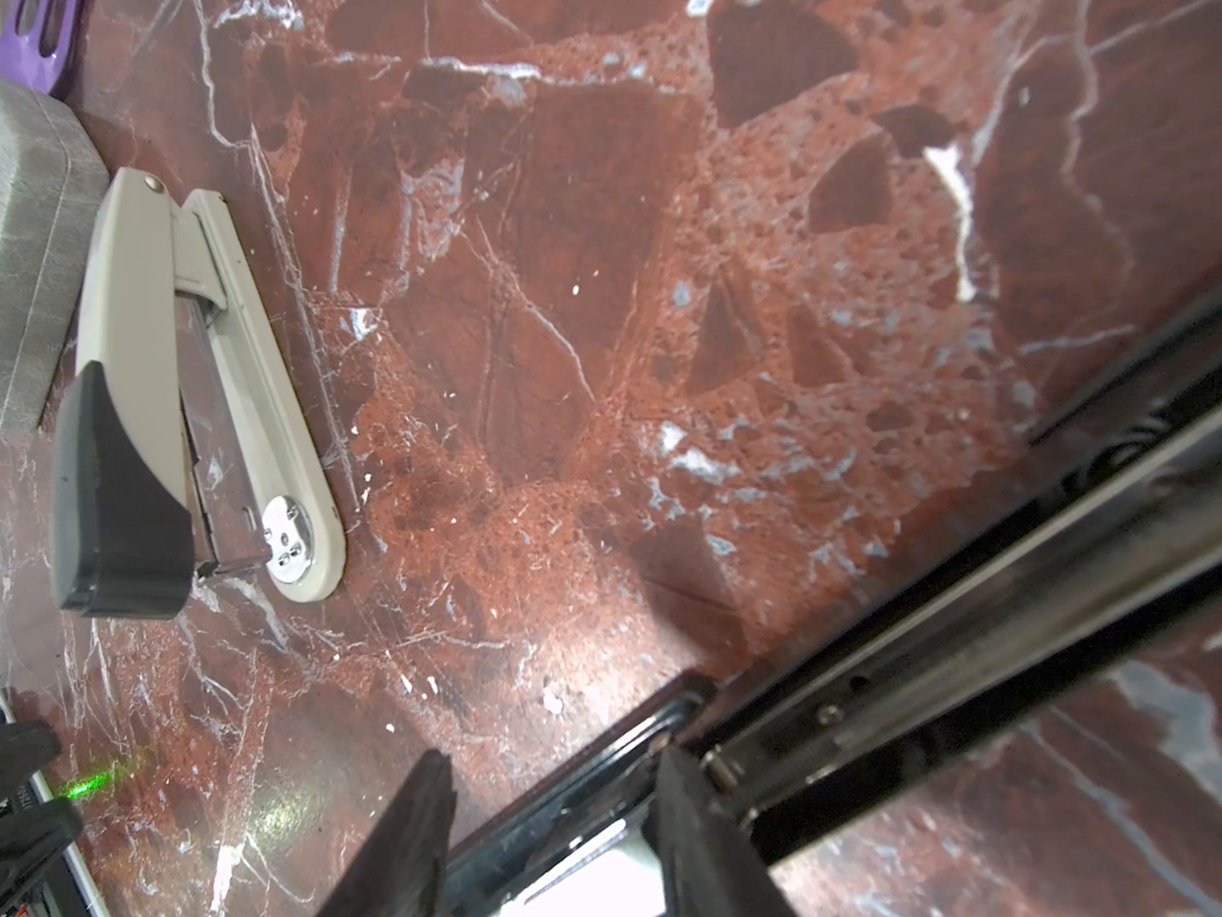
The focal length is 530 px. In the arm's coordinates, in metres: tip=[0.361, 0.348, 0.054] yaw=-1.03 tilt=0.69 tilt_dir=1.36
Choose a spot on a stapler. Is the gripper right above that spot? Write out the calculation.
Stapler: pixel (167, 249)
Going straight down, the gripper lands at: (630, 687)
Error right in the image ~ -0.158 m
Error up in the image ~ 0.122 m
Image right, in the arm's axes = (cos(yaw), sin(yaw)) = (cos(-1.03), sin(-1.03)) = (0.515, -0.857)
Image up, in the arm's axes = (-sin(yaw), cos(yaw)) = (0.857, 0.515)
Move = error right * image right + error up * image up = -0.158 * (0.515, -0.857) + 0.122 * (0.857, 0.515) = (0.023, 0.198) m
Goal = tip + move = (0.361, 0.348) + (0.023, 0.198) = (0.384, 0.546) m
Distance to move = sqrt(0.023**2 + 0.198**2) = 0.199 m
Lined up (within 0.02 m)? 0.199 >= 0.02, so no
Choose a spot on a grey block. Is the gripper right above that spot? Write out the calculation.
Grey block: pixel (31, 174)
Going straight down, the gripper lands at: (630, 687)
Error right in the image ~ -0.261 m
Error up in the image ~ 0.171 m
Image right, in the arm's axes = (cos(yaw), sin(yaw)) = (cos(-1.03), sin(-1.03)) = (0.515, -0.857)
Image up, in the arm's axes = (-sin(yaw), cos(yaw)) = (0.857, 0.515)
Move = error right * image right + error up * image up = -0.261 * (0.515, -0.857) + 0.171 * (0.857, 0.515) = (0.012, 0.312) m
Goal = tip + move = (0.361, 0.348) + (0.012, 0.312) = (0.373, 0.660) m
Distance to move = sqrt(0.012**2 + 0.312**2) = 0.312 m
Lined up (within 0.02 m)? 0.312 >= 0.02, so no
